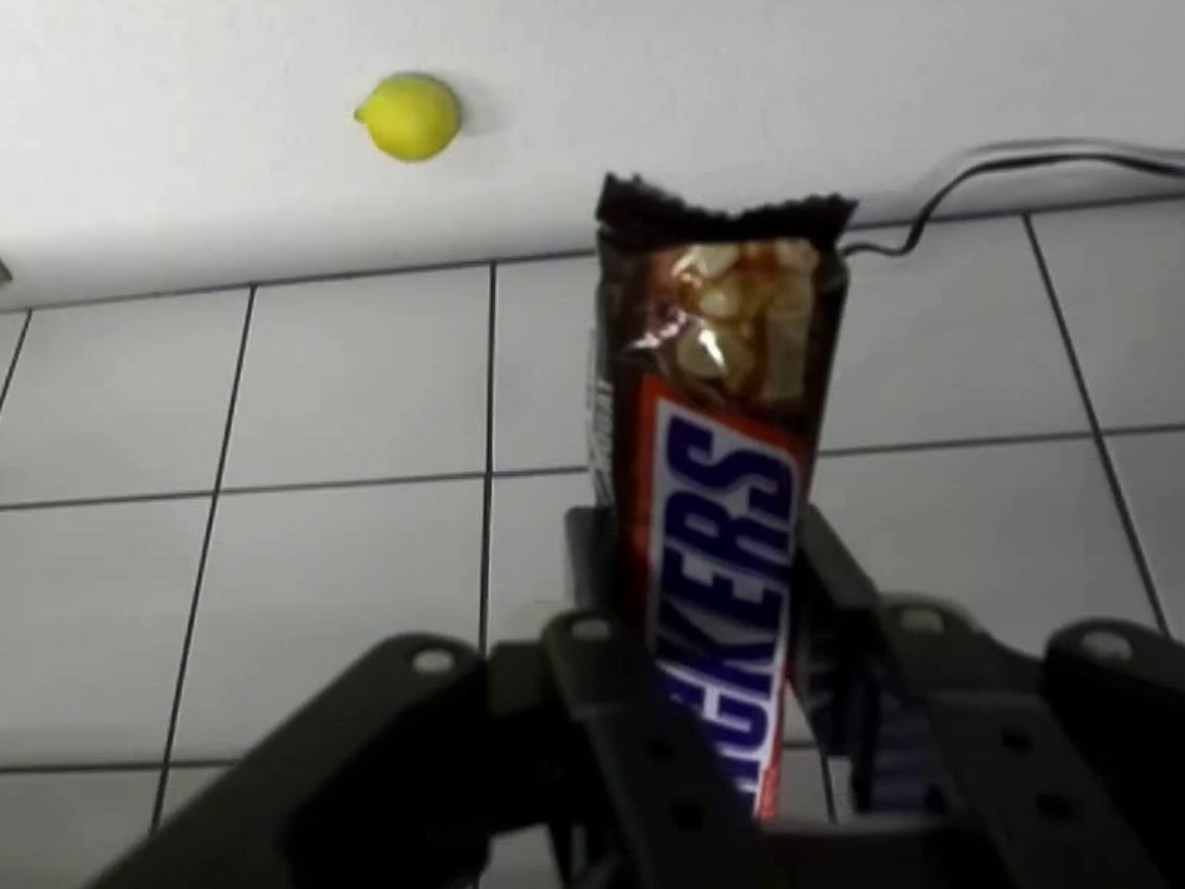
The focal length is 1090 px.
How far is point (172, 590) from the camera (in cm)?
75.8
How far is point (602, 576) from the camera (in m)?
0.15
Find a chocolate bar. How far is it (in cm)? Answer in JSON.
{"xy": [721, 286], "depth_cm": 13.3}
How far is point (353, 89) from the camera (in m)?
0.74
